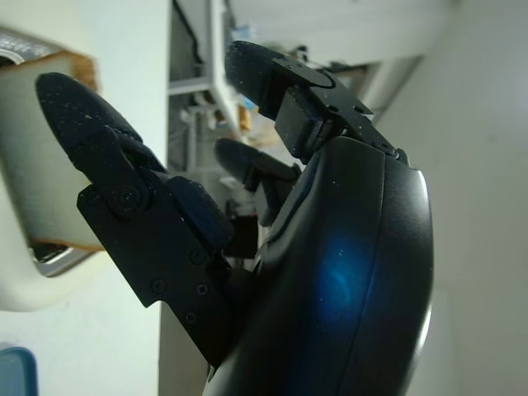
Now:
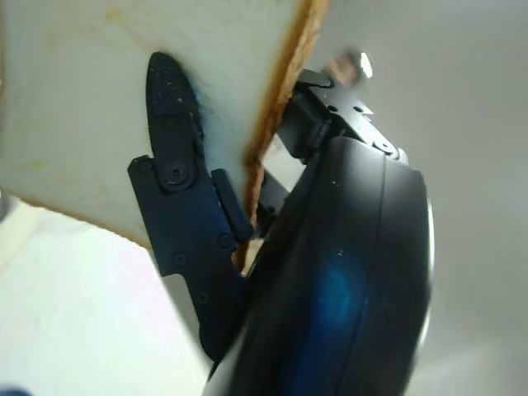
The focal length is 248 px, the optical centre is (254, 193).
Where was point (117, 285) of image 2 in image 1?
[128, 315]
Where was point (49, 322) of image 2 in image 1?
[71, 325]
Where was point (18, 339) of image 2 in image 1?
[46, 330]
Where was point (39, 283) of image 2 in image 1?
[78, 290]
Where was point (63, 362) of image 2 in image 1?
[64, 365]
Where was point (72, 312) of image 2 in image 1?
[88, 324]
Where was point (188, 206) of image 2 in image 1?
moved
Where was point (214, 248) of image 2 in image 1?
moved
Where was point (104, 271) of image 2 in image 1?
[124, 298]
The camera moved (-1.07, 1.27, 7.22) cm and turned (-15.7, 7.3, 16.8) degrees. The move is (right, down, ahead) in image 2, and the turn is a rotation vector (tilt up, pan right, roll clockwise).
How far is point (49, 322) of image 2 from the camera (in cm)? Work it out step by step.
In image 1: (71, 325)
Lens distortion: small
Corrected for the turn = (71, 325) rotated by (15.7, -7.3, -16.8) degrees = (83, 303)
Disparity in x = 83 − 49 = 34 px
Pixels from centre = 83 − 254 = -171 px
Depth = (focal length × move right − pixels from centre × move ahead) / disparity = (248 × (-1.07) − (-171) × 7.22) / 34 = (-265.36 − (-1234.62)) / 34 = 969.26 / 34 = 28.5 cm
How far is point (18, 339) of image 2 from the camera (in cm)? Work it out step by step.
In image 1: (46, 330)
Lens distortion: too large to triangulate
Depth ≈ 23.6 cm
